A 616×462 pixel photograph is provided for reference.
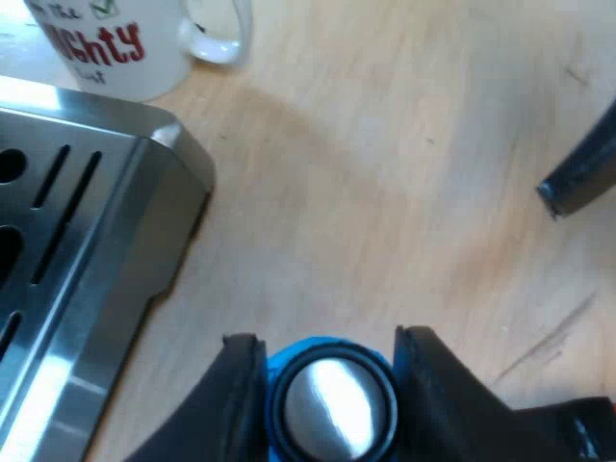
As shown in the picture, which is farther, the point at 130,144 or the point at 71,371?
the point at 130,144

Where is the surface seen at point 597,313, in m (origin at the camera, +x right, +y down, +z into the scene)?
(0.133, 0.032, 0.278)

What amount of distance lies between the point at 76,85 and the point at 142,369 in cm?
18.8

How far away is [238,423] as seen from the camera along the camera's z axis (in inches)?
3.37

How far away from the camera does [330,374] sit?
0.104m

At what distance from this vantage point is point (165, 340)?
0.287m

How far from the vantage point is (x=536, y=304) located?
28.2cm

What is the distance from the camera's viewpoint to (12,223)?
0.254 meters

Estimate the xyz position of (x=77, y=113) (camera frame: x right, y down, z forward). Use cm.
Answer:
(-11.4, -6.3, 28.0)

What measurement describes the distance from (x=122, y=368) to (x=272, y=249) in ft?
0.306

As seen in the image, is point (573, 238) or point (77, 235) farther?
point (573, 238)

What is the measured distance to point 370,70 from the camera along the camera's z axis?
0.351 m

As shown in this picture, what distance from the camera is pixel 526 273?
0.947 feet

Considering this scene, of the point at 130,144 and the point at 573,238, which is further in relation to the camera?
the point at 573,238

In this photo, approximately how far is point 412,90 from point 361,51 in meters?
0.043

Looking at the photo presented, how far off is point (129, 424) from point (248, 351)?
0.193 meters

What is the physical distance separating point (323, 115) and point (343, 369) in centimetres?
25.4

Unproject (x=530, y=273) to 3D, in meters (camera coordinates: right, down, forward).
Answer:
(0.106, 0.014, 0.289)

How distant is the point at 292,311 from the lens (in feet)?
0.950

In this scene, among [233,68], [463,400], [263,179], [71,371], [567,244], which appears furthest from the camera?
[233,68]

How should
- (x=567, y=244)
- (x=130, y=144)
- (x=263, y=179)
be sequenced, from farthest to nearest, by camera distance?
(x=263, y=179) → (x=567, y=244) → (x=130, y=144)

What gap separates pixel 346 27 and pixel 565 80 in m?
0.134

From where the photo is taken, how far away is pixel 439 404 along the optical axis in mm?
86
